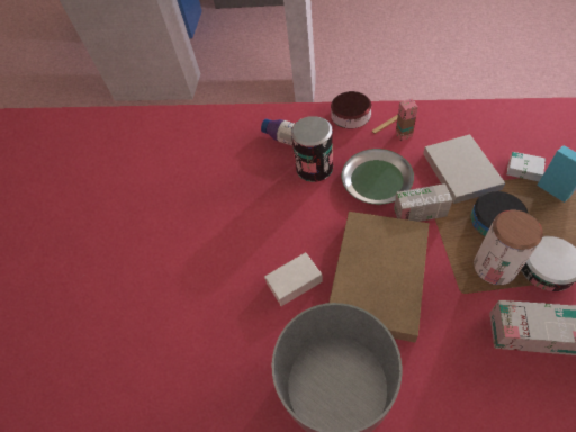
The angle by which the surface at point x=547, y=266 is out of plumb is 90°.
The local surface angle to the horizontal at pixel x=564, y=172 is 90°.
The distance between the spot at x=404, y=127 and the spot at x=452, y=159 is 11.2 cm.
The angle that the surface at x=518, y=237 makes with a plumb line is 89°.
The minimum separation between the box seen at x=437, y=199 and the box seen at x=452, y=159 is 1.9 cm.
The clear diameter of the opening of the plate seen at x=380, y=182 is 13.2 cm.
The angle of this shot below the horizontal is 55°.
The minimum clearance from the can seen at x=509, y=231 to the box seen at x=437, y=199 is 8.5 cm.
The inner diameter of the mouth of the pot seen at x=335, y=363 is 15.5 cm.
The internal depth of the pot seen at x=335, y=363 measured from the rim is 11.5 cm.
